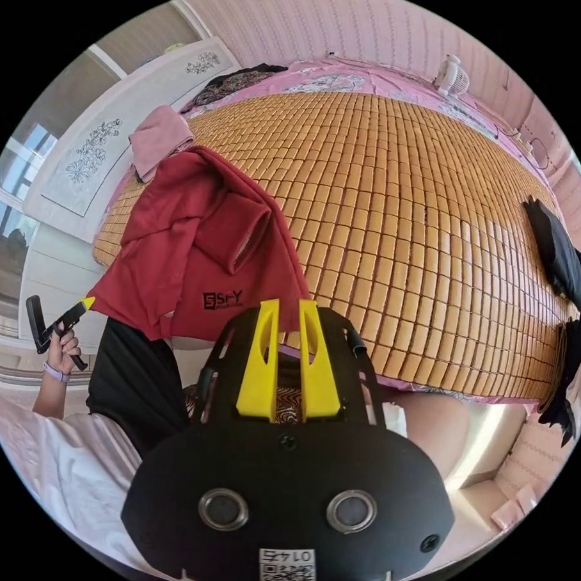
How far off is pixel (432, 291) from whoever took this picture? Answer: 8.1in
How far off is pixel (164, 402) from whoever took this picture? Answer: 8.7in
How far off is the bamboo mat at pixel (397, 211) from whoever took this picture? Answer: 9.6in
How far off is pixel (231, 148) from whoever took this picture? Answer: 15.0in
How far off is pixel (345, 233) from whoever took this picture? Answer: 10.0in
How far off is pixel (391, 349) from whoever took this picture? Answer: 8.1in
